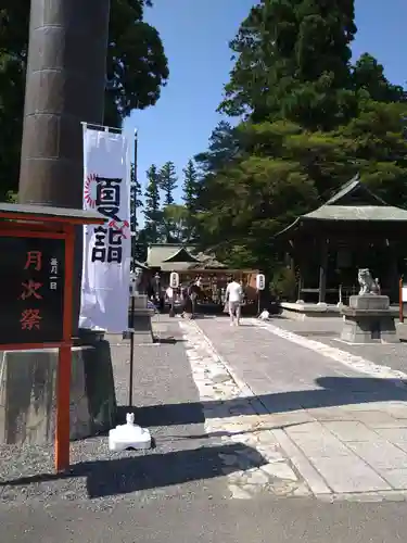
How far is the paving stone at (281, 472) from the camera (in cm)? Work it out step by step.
Edges: (260, 468), (294, 472)
True span ≈ 28.8 cm
Span in the image = √((294 - 260)² + (472 - 468)²) = 34 px
Focal length ≈ 540 px
Depth = focal length × true span / span in the image = 540 × 28.8 / 34 = 457.4 cm
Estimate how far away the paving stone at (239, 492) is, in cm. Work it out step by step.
Edges: (228, 486), (251, 497)
True span ≈ 19.4 cm
Span in the image = √((251 - 228)² + (497 - 486)²) = 25 px
Depth = focal length × true span / span in the image = 540 × 19.4 / 25 = 419.0 cm
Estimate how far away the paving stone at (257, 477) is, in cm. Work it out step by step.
Edges: (246, 476), (268, 476)
True span ≈ 17.4 cm
Span in the image = 268 - 246 = 22 px
Depth = focal length × true span / span in the image = 540 × 17.4 / 22 = 427.1 cm
